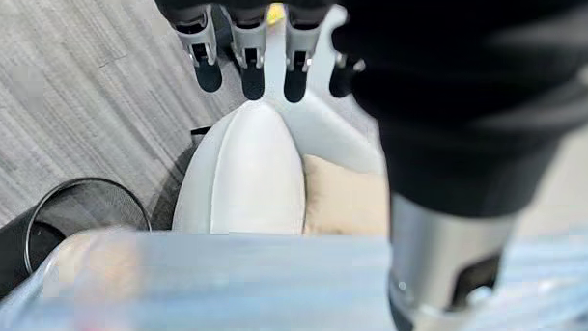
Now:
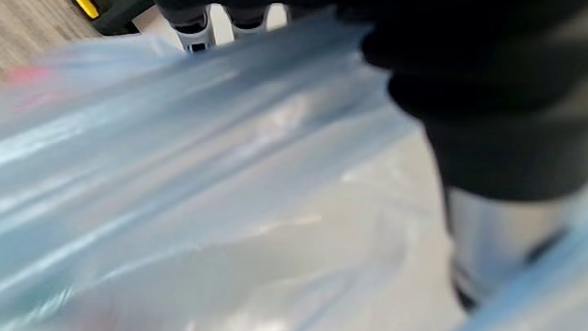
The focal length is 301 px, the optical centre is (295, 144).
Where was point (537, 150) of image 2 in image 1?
on the gripper
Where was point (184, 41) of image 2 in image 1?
on the gripper
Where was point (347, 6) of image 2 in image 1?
on the gripper
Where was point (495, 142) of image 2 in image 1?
on the gripper
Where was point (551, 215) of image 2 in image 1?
on the gripper
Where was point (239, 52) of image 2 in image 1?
moved
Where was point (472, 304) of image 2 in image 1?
on the gripper
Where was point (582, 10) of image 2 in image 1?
on the gripper
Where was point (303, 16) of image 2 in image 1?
on the gripper
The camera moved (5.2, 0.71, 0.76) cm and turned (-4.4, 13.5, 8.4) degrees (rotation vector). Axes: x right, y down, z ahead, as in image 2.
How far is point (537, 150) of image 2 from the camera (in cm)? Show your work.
Same point in image 1: it moves with the camera, so can't triangulate
Estimated depth ≈ 6.1 cm
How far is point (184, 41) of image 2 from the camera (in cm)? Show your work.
Same point in image 1: it moves with the camera, so can't triangulate
Estimated depth ≈ 13.3 cm
